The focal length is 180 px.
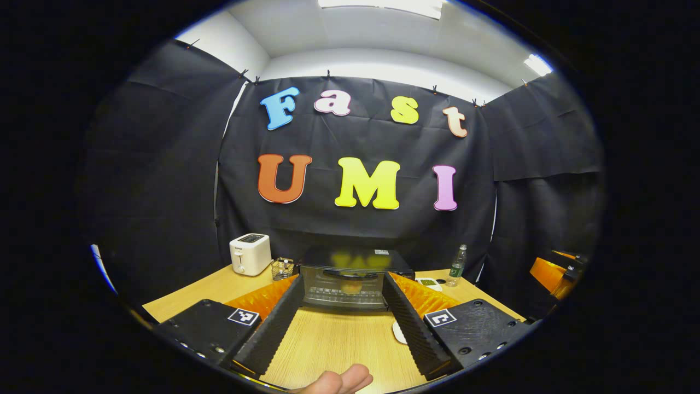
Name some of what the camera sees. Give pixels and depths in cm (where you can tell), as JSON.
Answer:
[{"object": "white toaster", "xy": [251, 254], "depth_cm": 50.7}, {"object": "wooden table", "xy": [339, 345]}, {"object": "electric oven", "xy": [350, 282]}, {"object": "small wire basket", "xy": [281, 268]}]

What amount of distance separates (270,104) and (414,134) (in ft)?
2.789

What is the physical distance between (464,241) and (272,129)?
1254mm

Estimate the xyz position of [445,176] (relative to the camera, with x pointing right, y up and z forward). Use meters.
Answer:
(0.518, 0.140, 0.819)

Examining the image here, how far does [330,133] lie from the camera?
2.703ft

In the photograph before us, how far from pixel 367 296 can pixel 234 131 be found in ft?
3.504

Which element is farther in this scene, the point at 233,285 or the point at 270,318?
the point at 233,285

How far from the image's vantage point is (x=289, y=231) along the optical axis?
79.6cm

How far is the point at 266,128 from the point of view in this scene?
0.811 m

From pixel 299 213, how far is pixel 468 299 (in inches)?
31.89

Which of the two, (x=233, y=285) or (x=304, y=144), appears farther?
(x=304, y=144)

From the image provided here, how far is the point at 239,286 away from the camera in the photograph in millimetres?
420

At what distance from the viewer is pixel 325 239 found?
2.618ft

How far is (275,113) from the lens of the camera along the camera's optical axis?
0.812m

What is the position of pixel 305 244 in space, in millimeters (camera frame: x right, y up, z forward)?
(-207, -246, 794)

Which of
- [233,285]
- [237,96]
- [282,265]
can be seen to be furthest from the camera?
[237,96]

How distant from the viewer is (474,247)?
0.759m

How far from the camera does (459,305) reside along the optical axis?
0.064 metres
